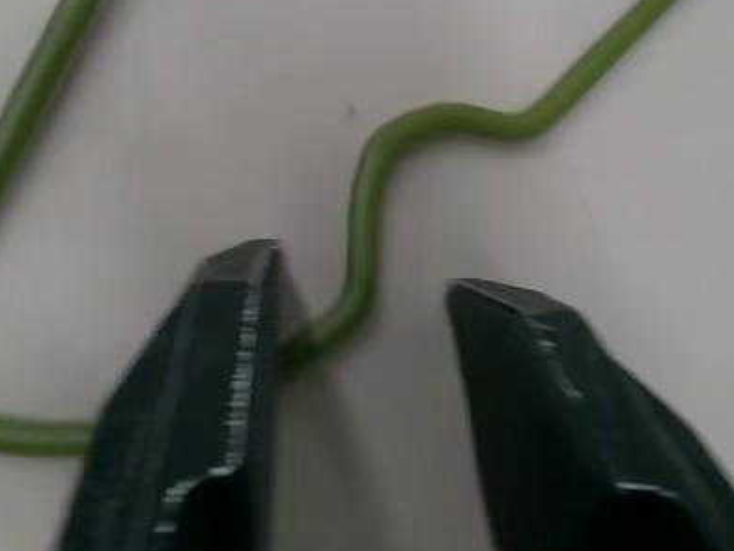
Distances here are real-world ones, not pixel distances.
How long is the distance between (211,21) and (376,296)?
0.05 m

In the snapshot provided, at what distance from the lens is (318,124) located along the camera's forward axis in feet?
0.36

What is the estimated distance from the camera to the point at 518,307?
0.263ft

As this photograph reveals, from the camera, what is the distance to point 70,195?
0.10 metres

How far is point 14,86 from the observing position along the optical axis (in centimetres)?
9.6

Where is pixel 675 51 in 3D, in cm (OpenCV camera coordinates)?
(5.4, -3.9, 13.1)

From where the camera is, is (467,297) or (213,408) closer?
(213,408)

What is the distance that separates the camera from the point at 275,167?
0.11m

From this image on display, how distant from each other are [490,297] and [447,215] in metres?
0.03

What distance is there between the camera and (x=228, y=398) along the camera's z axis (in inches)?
2.48

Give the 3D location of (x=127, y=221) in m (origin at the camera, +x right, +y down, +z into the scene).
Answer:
(-0.033, -0.007, 0.100)

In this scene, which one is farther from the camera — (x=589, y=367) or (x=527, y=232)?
(x=527, y=232)

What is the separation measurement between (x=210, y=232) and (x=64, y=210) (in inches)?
0.79

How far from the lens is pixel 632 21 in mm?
128

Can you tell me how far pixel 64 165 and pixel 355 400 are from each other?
0.169 feet

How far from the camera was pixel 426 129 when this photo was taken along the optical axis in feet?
0.37

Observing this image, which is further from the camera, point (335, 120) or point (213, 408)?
point (335, 120)

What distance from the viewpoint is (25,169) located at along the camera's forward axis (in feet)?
0.32

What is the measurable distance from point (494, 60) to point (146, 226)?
61mm

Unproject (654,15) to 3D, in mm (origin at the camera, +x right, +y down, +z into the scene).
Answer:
(50, -45, 129)
